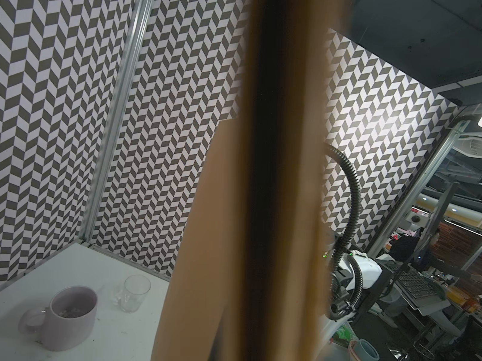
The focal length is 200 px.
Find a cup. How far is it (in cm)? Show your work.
Position in the image: (65, 328)
Endpoints: (50, 300), (77, 344)
Span in the image = √((77 - 50)² + (344 - 300)²) = 52 px
True span ≈ 11.3 cm
Distance from the camera = focal length · true span / span in the image = 200 · 11.3 / 52 = 43.5 cm
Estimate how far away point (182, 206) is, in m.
0.737
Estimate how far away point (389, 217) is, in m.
0.700
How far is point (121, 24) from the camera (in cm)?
54.1
